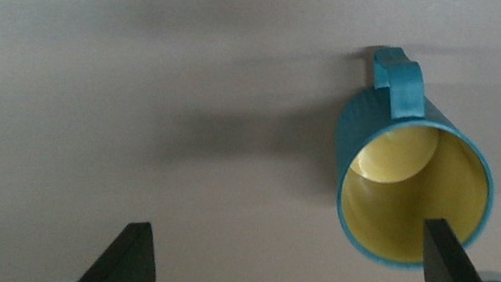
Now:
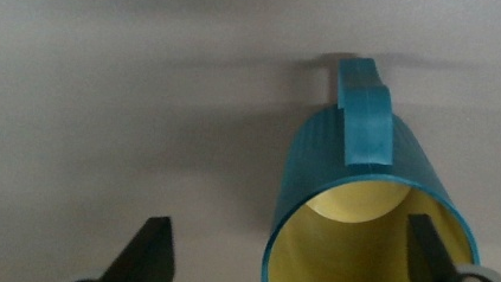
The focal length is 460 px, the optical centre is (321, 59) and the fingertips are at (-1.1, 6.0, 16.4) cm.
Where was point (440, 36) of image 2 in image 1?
[450, 28]
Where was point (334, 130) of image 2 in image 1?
[376, 102]
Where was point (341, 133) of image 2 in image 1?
[386, 98]
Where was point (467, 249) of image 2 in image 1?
[485, 186]
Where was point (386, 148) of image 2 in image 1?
[420, 105]
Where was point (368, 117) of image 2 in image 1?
[406, 83]
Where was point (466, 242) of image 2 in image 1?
[485, 180]
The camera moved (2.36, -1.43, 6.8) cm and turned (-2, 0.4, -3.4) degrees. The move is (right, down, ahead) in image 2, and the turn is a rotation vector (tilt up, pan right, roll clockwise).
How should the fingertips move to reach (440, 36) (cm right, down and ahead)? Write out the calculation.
Same point in image 1: (450, 28)
Lens distortion: small
With the camera's turn undone = (450, 28) rotated by (2, -0.4, 3.4) degrees = (449, 20)
Parallax in y = 20 - 36 = -16 px
Pixels from centre = 20 - 59 = -39 px
Depth = (focal length · move down - pixels from centre · move ahead) / parallax = (460 · (-1.43) - (-39) · 6.8) / (-16) = (-657.8 - (-265.2)) / (-16) = -392.6 / (-16) = 24.5 cm
Right of the camera = (x - centre x) · depth / focal length = (440 - 321) · 24.5 / 460 = 6.3 cm
Down from the camera = (y - centre y) · depth / focal length = (36 - 59) · 24.5 / 460 = -1.2 cm
From the fingertips = (right, down, depth) - fingertips = (6.3, -1.2, 24.5) - (-1.1, 6.0, 16.4) = (7.4, -7.2, 8.1) cm
If I closed now, would that point be between the fingertips? no
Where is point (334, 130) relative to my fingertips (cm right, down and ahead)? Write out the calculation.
Same point in image 1: (376, 102)
Lens distortion: small
With the camera's turn undone = (376, 102) rotated by (2, -0.4, 3.4) degrees = (370, 89)
Parallax in y = 89 - 130 = -41 px
Pixels from centre = 89 - 59 = 30 px
Depth = (focal length · move down - pixels from centre · move ahead) / parallax = (460 · (-1.43) - 30 · 6.8) / (-41) = (-657.8 - 204) / (-41) = -861.8 / (-41) = 21.0 cm
Right of the camera = (x - centre x) · depth / focal length = (334 - 321) · 21.0 / 460 = 0.6 cm
Down from the camera = (y - centre y) · depth / focal length = (130 - 59) · 21.0 / 460 = 3.2 cm
From the fingertips = (right, down, depth) - fingertips = (0.6, 3.2, 21.0) - (-1.1, 6.0, 16.4) = (1.7, -2.8, 4.6) cm
If I closed now, would that point be between the fingertips? no
